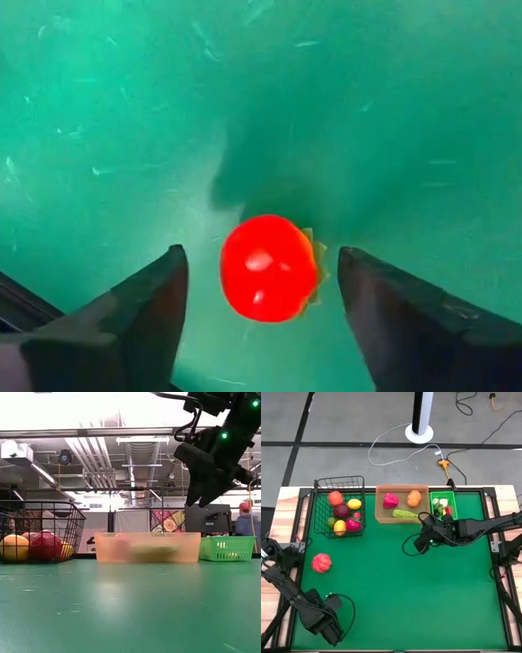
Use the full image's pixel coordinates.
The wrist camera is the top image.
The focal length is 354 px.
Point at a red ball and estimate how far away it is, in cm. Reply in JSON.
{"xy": [264, 267], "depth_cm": 9.4}
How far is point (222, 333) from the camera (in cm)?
15.4
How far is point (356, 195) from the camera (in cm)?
11.0
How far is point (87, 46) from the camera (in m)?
0.107
